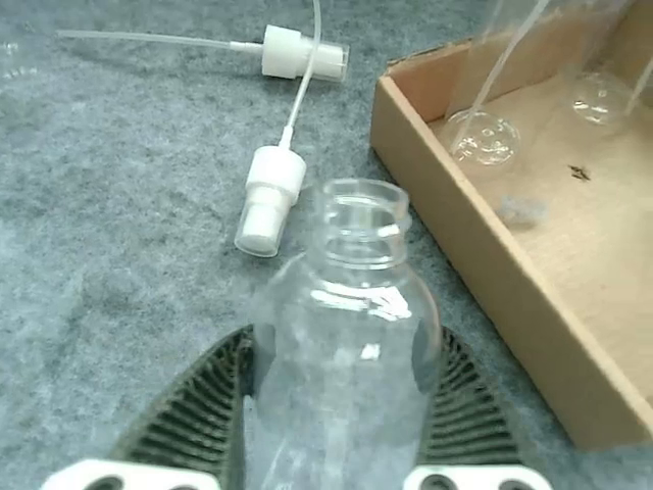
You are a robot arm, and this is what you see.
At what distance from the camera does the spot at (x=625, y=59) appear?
About 23.7 centimetres.

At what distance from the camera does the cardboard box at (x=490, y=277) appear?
About 16.6 centimetres.

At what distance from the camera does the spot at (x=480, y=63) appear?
About 20.8 centimetres.

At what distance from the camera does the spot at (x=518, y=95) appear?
About 23.6 centimetres.

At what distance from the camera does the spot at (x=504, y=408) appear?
About 9.2 centimetres.

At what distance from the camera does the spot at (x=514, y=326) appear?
About 16.5 centimetres.

